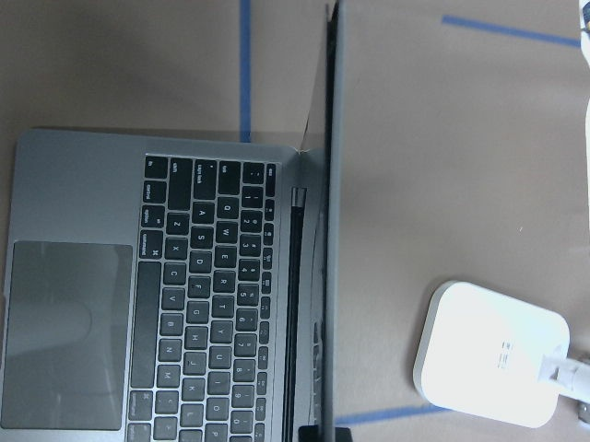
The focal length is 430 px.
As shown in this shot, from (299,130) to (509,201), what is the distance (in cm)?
24.4

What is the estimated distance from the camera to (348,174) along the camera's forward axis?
402mm

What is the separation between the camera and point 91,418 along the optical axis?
1.060 ft

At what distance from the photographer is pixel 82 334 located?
326mm

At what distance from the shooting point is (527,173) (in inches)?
18.42

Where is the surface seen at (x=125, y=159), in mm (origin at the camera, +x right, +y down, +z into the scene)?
(-135, -51, 342)

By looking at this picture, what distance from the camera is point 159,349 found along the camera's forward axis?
337mm

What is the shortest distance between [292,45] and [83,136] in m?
0.196

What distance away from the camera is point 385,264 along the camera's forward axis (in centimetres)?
41.1

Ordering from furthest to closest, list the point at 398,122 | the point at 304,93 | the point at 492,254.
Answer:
the point at 492,254
the point at 398,122
the point at 304,93

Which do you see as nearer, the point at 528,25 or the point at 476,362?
the point at 476,362

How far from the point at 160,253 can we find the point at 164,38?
179 mm

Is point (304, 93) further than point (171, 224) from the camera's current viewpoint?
Yes

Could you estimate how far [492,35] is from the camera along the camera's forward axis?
0.460 meters

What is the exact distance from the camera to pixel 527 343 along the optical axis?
1.455 feet

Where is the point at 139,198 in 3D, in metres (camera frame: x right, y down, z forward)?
(-0.125, -0.020, 0.343)

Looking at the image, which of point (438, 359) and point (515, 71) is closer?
point (438, 359)

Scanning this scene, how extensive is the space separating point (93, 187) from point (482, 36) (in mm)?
414

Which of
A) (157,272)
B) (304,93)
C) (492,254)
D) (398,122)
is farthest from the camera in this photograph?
(492,254)

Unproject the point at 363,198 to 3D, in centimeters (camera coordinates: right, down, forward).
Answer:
(6.5, -2.4, 40.6)

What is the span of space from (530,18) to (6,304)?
579mm

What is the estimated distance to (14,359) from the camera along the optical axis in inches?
12.31

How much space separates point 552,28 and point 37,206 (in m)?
0.557
